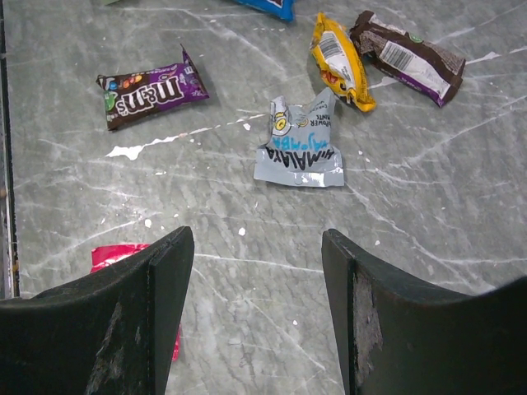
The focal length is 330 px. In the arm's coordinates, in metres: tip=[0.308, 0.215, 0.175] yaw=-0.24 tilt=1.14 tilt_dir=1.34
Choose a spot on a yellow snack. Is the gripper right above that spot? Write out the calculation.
Yellow snack: at (342, 73)
Spot straight below the gripper: (272, 257)
Gap right in the image ≈ 0.071 m
Gap up in the image ≈ 0.174 m
Image right, in the arm's axes = (cos(yaw), sin(yaw)) = (cos(-0.24), sin(-0.24)) = (0.971, -0.238)
Image up, in the arm's axes = (-sin(yaw), cos(yaw)) = (0.238, 0.971)
Move = gap right * image right + gap up * image up = 0.071 * (0.971, -0.238) + 0.174 * (0.238, 0.971) = (0.110, 0.152) m
Target = tip + move = (0.308, 0.215) + (0.110, 0.152) = (0.418, 0.367) m
Distance to move = sqrt(0.110^2 + 0.152^2) = 0.188 m
Lined up (within 0.02 m)? 0.188 >= 0.02, so no
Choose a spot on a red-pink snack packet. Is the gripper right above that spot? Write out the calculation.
Red-pink snack packet: at (104, 255)
Spot straight below the gripper: (272, 257)
Gap right in the image ≈ -0.161 m
Gap up in the image ≈ 0.002 m
Image right, in the arm's axes = (cos(yaw), sin(yaw)) = (cos(-0.24), sin(-0.24)) = (0.971, -0.238)
Image up, in the arm's axes = (-sin(yaw), cos(yaw)) = (0.238, 0.971)
Move = gap right * image right + gap up * image up = -0.161 * (0.971, -0.238) + 0.002 * (0.238, 0.971) = (-0.156, 0.040) m
Target = tip + move = (0.308, 0.215) + (-0.156, 0.040) = (0.152, 0.255) m
Distance to move = sqrt((-0.156)^2 + 0.040^2) = 0.161 m
Lined up (within 0.02 m)? 0.161 >= 0.02, so no
